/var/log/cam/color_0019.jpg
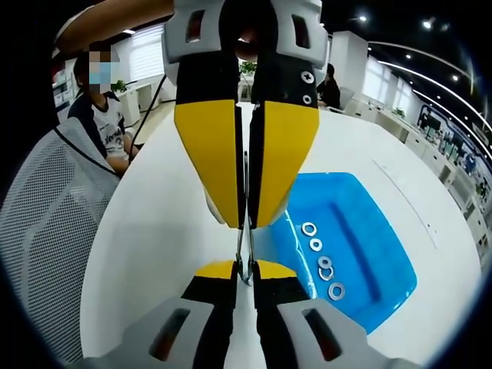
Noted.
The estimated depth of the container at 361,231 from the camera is sixteen centimetres.
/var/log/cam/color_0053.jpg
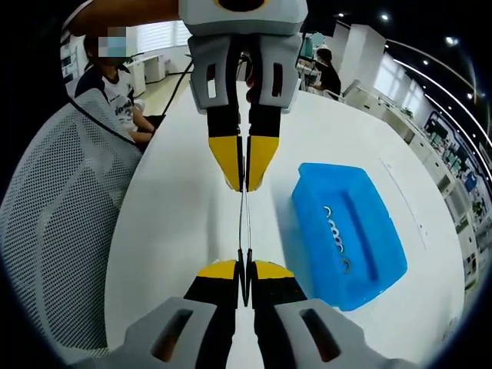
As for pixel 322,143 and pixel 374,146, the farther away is pixel 374,146.
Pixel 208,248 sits sixteen centimetres from the camera.
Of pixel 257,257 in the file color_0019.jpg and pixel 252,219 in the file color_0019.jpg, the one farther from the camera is pixel 257,257 in the file color_0019.jpg.
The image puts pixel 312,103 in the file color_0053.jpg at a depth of fifty-one centimetres.
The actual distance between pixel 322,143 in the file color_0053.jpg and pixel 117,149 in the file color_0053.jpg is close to thirty-nine centimetres.
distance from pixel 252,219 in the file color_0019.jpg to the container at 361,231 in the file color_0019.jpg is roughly seventeen centimetres
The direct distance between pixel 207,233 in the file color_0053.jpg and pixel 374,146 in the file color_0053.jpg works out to fifty-four centimetres.
